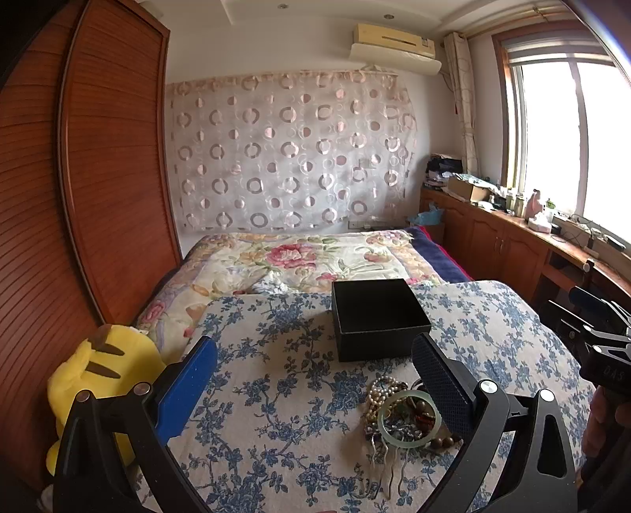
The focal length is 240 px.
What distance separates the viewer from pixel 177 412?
0.219ft

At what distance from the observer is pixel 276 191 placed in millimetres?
2069

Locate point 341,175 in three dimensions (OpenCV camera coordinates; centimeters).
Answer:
(24.1, -83.6, 207.2)

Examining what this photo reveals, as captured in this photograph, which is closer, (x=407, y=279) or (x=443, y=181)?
(x=407, y=279)

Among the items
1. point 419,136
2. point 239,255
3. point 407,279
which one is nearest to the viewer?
point 407,279

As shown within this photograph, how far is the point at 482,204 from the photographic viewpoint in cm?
145.2

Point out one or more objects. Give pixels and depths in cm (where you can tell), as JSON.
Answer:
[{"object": "yellow plush toy", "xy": [98, 379]}, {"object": "floral quilt", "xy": [299, 257], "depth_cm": 129.3}, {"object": "hair comb", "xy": [389, 469], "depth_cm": 17.5}, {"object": "wooden wardrobe", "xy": [98, 177]}, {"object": "open black box", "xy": [376, 317], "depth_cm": 39.3}]

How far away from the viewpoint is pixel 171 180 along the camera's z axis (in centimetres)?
187.1

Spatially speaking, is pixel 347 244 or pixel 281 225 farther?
pixel 281 225

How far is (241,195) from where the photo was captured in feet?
6.714

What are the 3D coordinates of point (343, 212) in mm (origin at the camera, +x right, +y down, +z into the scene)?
(269, -522, 2231)

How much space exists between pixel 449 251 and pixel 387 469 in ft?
6.598

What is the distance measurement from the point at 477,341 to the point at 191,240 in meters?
2.385

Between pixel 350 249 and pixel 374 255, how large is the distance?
0.482ft

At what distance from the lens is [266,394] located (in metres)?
0.270

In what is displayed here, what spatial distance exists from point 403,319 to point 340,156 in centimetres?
193.7

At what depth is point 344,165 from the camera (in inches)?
79.74

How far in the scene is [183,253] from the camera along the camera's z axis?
7.172 feet
